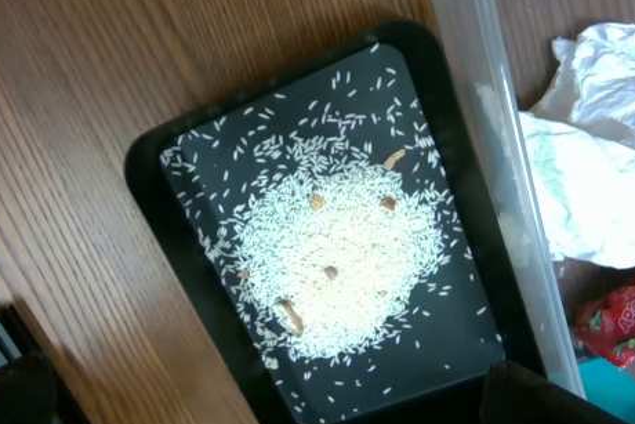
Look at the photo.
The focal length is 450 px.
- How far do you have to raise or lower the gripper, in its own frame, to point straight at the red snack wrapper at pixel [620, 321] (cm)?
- 11.1 cm down.
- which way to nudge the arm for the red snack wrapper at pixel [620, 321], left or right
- Right.
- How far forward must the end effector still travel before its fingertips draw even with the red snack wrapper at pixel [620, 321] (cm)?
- 15.2 cm.
